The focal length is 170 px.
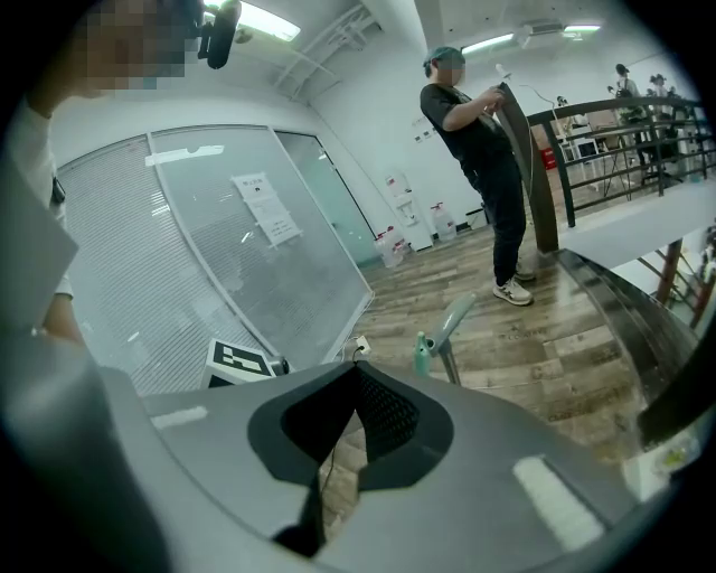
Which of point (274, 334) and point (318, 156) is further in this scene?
point (318, 156)

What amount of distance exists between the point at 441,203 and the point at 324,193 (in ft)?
5.694

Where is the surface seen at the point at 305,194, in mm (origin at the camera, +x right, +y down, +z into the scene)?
(-545, -915, 1666)

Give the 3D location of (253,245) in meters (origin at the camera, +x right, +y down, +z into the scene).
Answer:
(-0.771, -0.248, 1.133)

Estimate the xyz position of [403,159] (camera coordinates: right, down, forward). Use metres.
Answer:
(0.693, -1.767, 2.140)

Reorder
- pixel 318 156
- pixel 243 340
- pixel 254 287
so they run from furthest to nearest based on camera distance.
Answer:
pixel 318 156
pixel 254 287
pixel 243 340

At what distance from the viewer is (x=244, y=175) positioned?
44.81 inches

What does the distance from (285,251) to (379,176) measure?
1.999 meters

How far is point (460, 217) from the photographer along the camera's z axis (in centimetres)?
222.9

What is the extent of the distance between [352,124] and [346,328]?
9.717 feet

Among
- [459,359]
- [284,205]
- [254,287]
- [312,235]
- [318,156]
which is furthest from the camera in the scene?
[318,156]

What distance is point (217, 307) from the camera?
86.7 centimetres

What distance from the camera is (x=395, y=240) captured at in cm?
264.4

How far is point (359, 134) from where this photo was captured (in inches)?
85.14

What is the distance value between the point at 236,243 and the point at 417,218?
2269 mm

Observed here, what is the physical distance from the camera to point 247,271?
1.067m

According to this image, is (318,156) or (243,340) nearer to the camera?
(243,340)

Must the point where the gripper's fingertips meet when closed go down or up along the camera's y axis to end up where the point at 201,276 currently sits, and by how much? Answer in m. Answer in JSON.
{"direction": "up", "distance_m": 0.064}

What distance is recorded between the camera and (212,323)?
0.817 m

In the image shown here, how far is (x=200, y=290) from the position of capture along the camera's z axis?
80.6 centimetres

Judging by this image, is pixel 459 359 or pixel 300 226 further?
pixel 300 226

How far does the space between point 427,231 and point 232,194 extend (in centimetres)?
247.5

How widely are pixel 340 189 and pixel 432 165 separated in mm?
1417

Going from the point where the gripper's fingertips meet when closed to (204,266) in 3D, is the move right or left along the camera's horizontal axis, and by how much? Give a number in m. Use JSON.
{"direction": "left", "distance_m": 0.926}

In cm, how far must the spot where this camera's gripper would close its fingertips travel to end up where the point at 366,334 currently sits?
146.6

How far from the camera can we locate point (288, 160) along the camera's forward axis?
1.550 m

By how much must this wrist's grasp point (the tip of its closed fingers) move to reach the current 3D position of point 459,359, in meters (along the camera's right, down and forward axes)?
(0.581, 0.400, 0.696)
